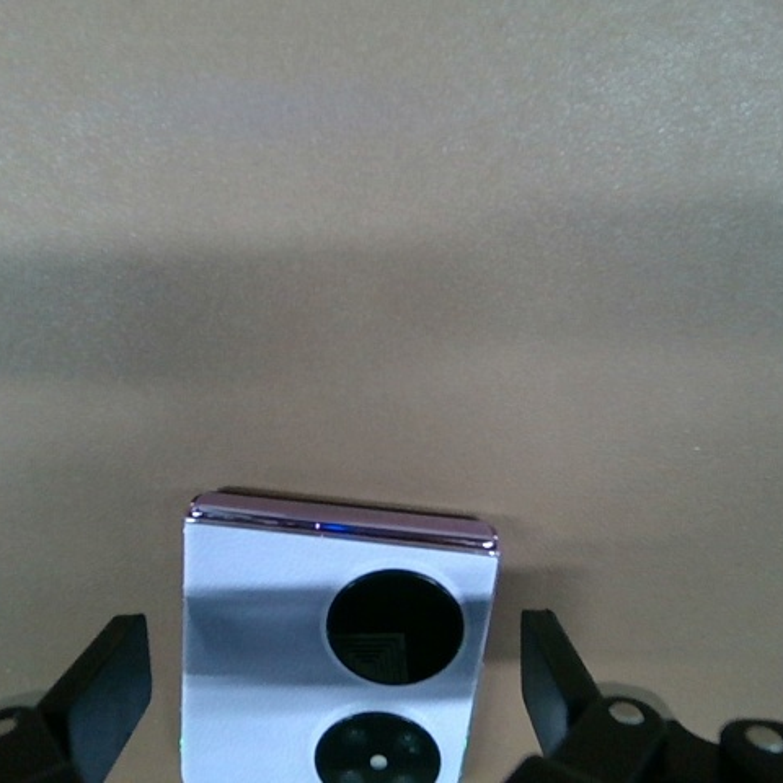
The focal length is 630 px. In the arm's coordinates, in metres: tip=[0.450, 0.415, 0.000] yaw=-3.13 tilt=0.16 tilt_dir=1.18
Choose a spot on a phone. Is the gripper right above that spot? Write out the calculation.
Phone: at (333, 640)
Where the gripper would land: (335, 623)
Gap right in the picture ≈ 0.002 m
Gap up in the picture ≈ 0.009 m (measured parallel to the ground, though from here the point appears below the landing spot)
Picture right, in the arm's axes = (cos(yaw), sin(yaw)) = (cos(-3.13), sin(-3.13)) = (-1.000, -0.012)
Picture up, in the arm's axes = (-sin(yaw), cos(yaw)) = (0.012, -1.000)
Move = gap right × picture right + gap up × picture up = 0.002 × (-1.000, -0.012) + 0.009 × (0.012, -1.000) = (-0.002, -0.009) m
Goal = tip + move = (0.450, 0.415) + (-0.002, -0.009) = (0.448, 0.406) m
Length of the move = √((-0.002)² + (-0.009)²) = 0.009 m
Lined up (within 0.02 m)? 0.009 < 0.02, so yes
